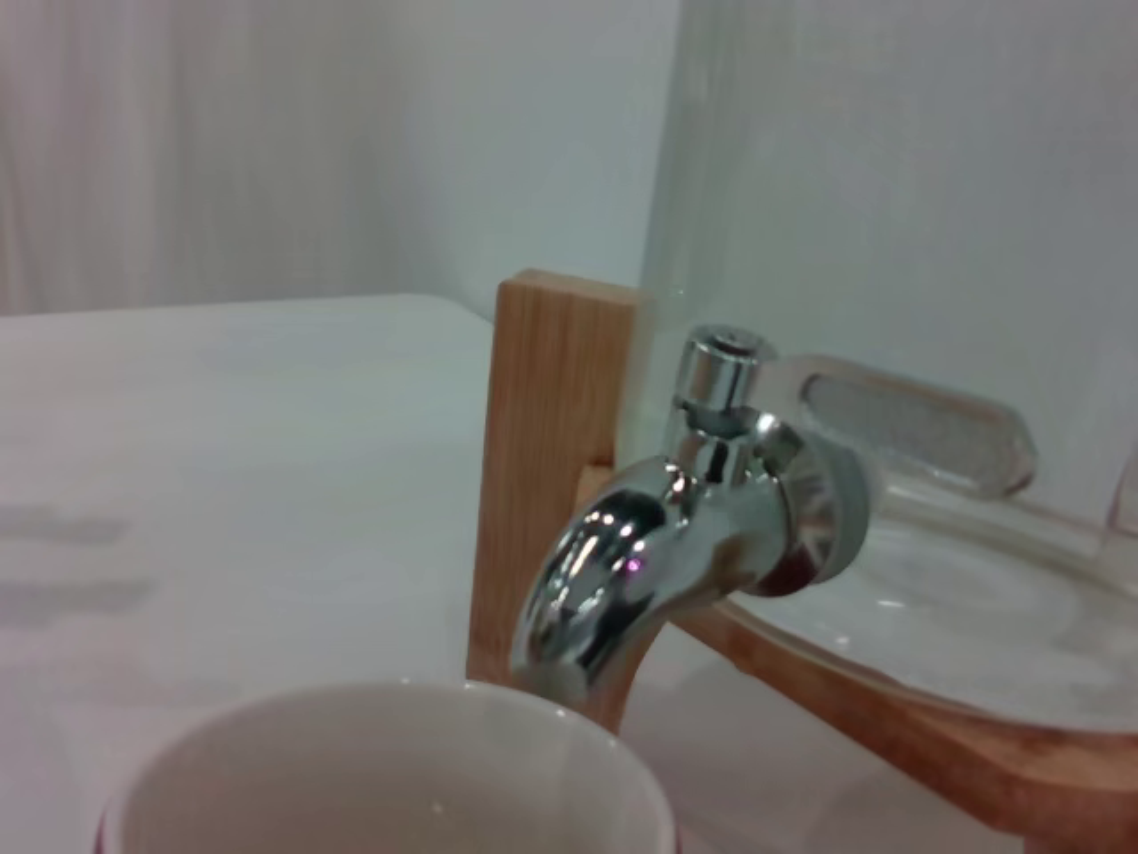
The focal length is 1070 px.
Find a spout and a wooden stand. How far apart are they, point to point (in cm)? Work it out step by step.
Spout: at (665, 543), depth ≈ 16.6 cm
Wooden stand: at (1060, 790), depth ≈ 17.8 cm
Difference across the image ≈ 7.8 cm
Depth difference = 17.8 − 16.6 = 1.2 cm
Straight-line distance = √(difference across the image² + depth difference²) = √(7.8² + 1.2²) = 7.9 cm
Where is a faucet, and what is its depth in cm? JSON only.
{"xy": [753, 502], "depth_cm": 17.3}
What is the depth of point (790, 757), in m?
0.338
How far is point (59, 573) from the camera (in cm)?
37.3
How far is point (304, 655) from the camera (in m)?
0.350
